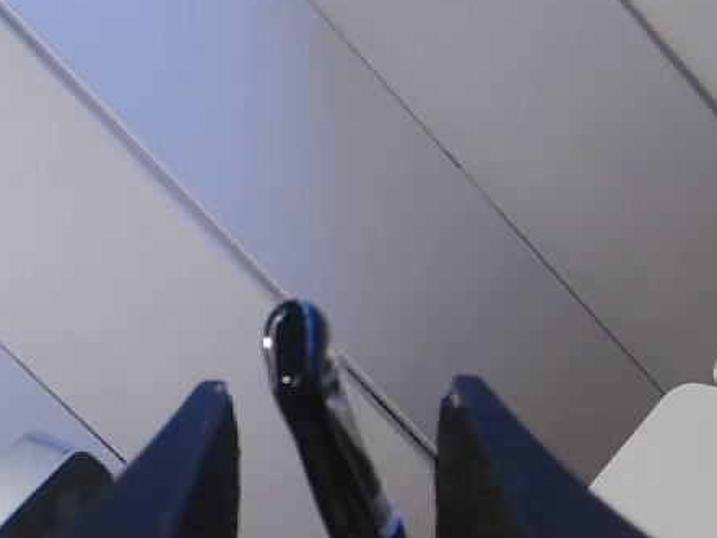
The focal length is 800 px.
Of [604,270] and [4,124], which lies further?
[604,270]

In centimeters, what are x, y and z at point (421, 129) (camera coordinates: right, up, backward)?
(11.8, 26.0, -147.3)

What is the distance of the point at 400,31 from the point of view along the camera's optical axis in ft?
4.76

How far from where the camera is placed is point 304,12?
4.633 feet

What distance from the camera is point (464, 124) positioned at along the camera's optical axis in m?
1.49

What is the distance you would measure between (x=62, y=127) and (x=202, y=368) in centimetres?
47.4

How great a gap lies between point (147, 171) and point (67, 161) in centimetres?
13.0

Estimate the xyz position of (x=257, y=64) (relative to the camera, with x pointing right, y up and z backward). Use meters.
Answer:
(-0.179, 0.364, -1.399)

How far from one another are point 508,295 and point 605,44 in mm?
516

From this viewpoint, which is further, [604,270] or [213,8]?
[604,270]

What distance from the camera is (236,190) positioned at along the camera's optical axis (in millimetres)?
1400

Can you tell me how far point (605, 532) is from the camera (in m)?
0.08

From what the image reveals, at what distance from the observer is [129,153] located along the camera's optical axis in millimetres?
1345

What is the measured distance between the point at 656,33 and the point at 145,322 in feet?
3.61

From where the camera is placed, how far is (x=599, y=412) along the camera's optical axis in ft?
5.16

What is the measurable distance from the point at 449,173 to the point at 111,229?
618 millimetres

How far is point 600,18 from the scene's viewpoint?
1525 mm

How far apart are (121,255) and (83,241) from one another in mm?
66

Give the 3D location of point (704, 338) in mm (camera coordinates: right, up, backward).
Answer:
(686, -137, -1619)

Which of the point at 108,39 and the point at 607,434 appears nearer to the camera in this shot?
the point at 108,39

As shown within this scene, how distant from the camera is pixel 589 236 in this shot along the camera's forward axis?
1555 millimetres
